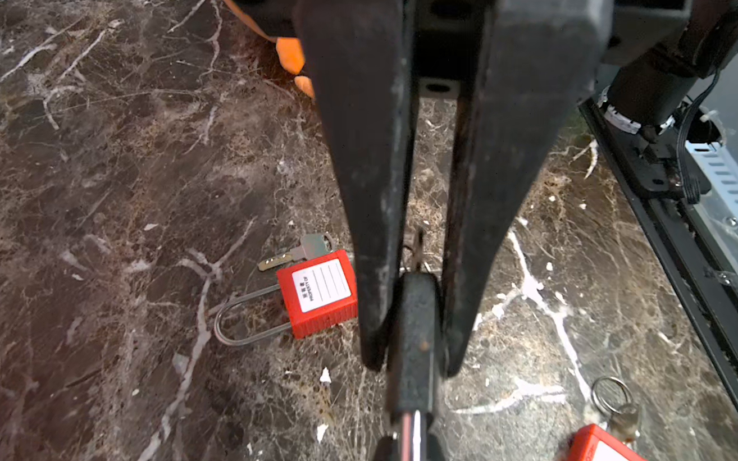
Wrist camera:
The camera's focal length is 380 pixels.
Of the spot at pixel (482, 112) and the spot at pixel (74, 416), which sits deeper in the scene?

spot at pixel (74, 416)

For this image, is the camera closer to the loose key seen at (299, 252) or not, when compared with the spot at pixel (727, 101)? Return a boolean.

True

What is the depth value of the spot at pixel (84, 370), in cm?

23.0

Tell me how much more distant the spot at pixel (212, 299) is than the spot at pixel (367, 277). [cm]

17.6

